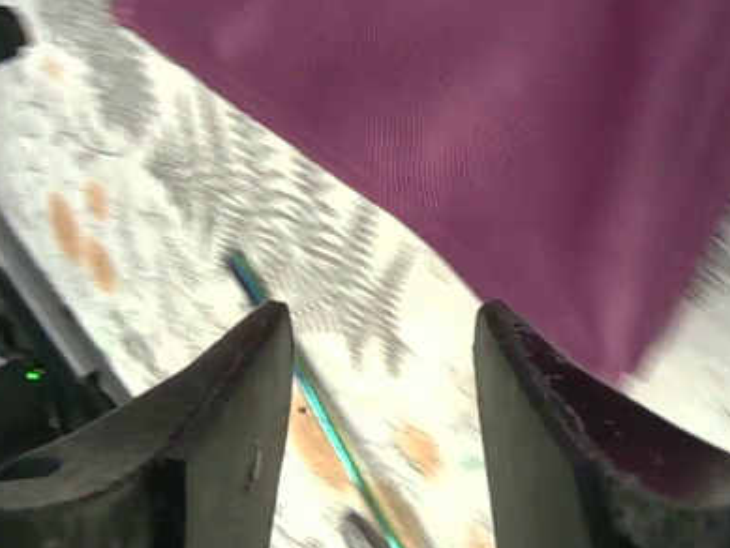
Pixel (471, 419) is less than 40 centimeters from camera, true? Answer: yes
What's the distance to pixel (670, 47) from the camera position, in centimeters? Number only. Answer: 15.5
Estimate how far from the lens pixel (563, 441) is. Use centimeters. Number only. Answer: 8.1
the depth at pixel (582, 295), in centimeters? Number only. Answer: 19.0
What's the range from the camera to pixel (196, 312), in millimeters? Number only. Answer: 356
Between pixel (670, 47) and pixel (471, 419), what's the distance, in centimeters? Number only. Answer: 12.7
